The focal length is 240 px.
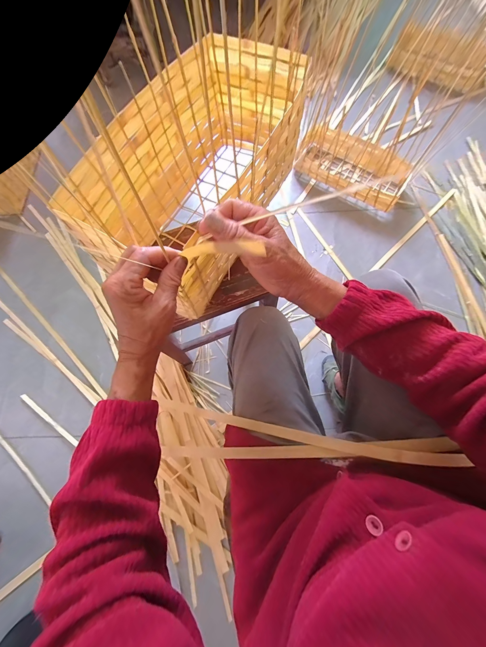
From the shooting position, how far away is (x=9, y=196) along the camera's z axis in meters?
0.968

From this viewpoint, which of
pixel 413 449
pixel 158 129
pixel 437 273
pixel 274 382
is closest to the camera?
pixel 413 449

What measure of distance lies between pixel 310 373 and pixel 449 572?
0.667m

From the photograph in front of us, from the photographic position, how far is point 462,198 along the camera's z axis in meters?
0.937

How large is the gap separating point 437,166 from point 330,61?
871 millimetres

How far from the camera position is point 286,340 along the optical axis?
0.407 meters

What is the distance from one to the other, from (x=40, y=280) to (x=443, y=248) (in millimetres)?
1509

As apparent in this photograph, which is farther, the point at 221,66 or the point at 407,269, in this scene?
the point at 407,269

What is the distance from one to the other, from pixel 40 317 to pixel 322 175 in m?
1.186

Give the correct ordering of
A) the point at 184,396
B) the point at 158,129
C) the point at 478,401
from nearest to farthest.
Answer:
the point at 478,401 → the point at 158,129 → the point at 184,396

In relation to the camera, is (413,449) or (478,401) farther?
(413,449)

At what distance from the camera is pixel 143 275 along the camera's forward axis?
0.252 meters

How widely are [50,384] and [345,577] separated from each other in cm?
96.2

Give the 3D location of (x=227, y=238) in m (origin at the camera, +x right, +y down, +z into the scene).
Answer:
(-0.015, -0.086, 0.243)

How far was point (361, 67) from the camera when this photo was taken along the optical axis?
1.156 m

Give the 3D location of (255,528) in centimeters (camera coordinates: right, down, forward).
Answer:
(1.6, 27.0, 31.7)

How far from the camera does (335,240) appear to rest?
35.36 inches

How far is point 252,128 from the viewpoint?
1.717 feet

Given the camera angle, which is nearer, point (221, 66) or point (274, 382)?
point (274, 382)

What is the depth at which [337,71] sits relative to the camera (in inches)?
46.01

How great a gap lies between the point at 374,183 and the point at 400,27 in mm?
746

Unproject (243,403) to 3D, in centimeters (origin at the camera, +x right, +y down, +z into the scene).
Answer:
(0.0, 12.4, 37.1)

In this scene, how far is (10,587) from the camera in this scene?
746 mm
